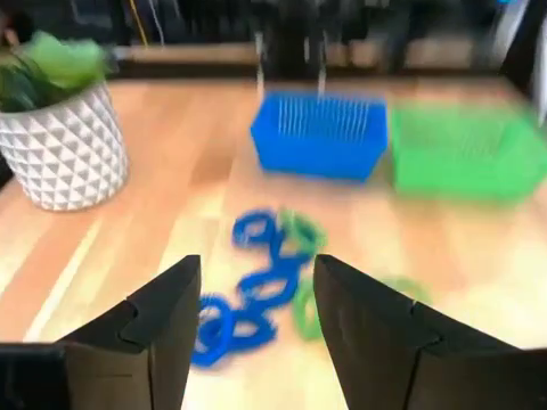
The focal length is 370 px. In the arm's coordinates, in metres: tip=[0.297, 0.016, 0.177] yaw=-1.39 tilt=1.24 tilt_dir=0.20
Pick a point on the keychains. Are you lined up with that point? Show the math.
Keychains: pixel (263, 286)
Spot straight below the gripper: below the picture
Error right in the picture ≈ 0.011 m
Error up in the picture ≈ 0.138 m
Picture right, in the arm's axes = (cos(yaw), sin(yaw)) = (cos(-1.39), sin(-1.39)) = (0.180, -0.984)
Picture up, in the arm's axes = (-sin(yaw), cos(yaw)) = (0.984, 0.180)
Move = error right * picture right + error up * picture up = 0.011 * (0.180, -0.984) + 0.138 * (0.984, 0.180) = (0.138, 0.014) m
New position = tip + move = (0.297, 0.016) + (0.138, 0.014) = (0.435, 0.030) m
Length of the move = sqrt(0.138^2 + 0.014^2) = 0.139 m
Lined up (within 0.02 m)? 0.139 >= 0.02, so no
